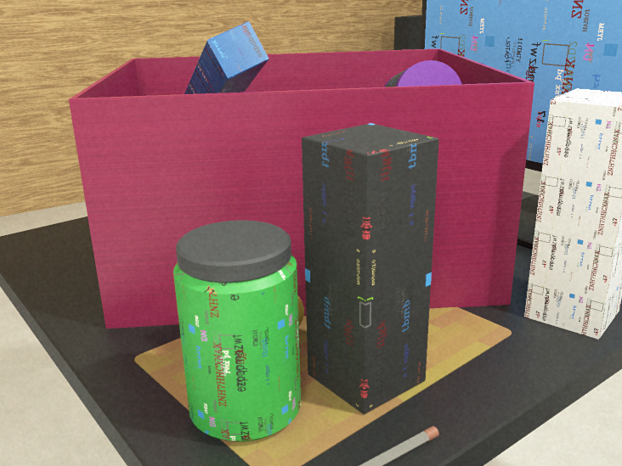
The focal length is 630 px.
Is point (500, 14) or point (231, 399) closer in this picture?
point (231, 399)

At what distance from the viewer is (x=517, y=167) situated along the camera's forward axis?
1.914ft

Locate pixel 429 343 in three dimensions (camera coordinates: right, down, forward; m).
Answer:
(0.107, 0.100, 0.571)

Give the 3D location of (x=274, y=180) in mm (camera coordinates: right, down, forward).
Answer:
(-33, -47, 568)

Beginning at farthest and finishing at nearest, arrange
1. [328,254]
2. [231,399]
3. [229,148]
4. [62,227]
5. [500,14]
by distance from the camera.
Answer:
1. [62,227]
2. [500,14]
3. [229,148]
4. [328,254]
5. [231,399]

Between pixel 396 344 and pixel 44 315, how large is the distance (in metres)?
0.369

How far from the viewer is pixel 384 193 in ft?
1.387

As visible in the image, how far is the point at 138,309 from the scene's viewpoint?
604 millimetres

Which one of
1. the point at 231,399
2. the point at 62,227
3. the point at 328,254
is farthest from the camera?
the point at 62,227

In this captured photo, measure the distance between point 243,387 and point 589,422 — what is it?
1.215 m

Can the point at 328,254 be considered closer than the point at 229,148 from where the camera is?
Yes

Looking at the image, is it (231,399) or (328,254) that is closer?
(231,399)

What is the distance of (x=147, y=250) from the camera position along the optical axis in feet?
1.911

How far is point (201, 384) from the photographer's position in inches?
17.22

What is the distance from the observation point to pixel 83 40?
2.681 meters

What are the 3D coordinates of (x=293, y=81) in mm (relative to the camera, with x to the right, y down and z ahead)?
(-23, -199, 827)

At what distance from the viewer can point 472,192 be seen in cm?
58.9

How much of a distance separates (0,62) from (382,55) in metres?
2.232

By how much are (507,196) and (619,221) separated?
0.100 meters

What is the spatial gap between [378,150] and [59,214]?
259.0 centimetres

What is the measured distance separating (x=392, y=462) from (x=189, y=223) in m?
0.276

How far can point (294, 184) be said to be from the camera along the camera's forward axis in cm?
57.1

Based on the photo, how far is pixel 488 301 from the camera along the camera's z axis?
2.079ft
